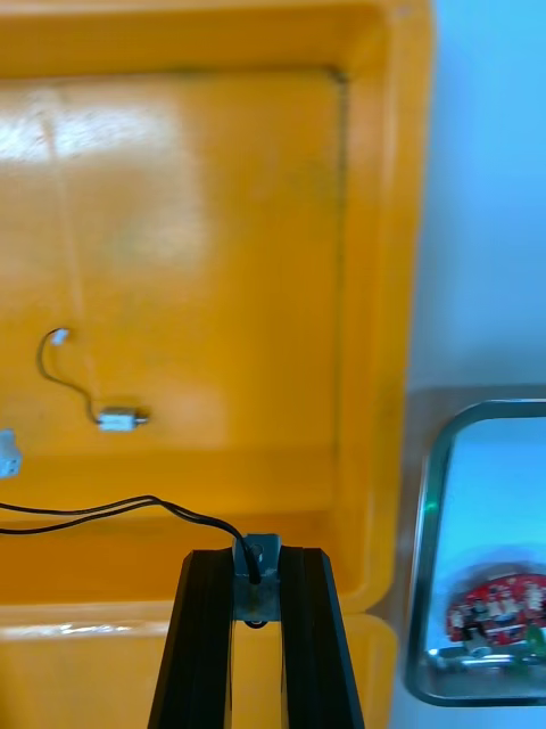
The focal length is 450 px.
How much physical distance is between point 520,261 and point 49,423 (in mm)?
303

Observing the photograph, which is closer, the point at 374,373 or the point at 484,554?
the point at 374,373

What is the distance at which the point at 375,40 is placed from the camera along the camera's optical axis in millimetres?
177

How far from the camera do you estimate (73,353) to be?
0.886ft

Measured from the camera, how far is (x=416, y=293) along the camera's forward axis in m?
0.26

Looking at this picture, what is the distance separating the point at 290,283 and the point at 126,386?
119 mm

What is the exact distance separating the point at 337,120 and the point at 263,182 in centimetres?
4.9

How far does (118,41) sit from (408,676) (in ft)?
1.47

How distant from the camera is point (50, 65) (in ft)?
0.69

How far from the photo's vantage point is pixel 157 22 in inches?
7.14

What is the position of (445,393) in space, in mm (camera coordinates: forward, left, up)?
(283, -116, -25)

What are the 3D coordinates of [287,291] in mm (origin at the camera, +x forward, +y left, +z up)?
(258, -14, 36)

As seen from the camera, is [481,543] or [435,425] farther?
[481,543]

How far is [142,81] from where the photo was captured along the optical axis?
0.22 metres

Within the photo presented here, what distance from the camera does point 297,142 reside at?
233 millimetres

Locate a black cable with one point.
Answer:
[113,510]

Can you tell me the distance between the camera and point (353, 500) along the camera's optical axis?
25.8cm

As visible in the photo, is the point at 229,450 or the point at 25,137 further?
the point at 229,450
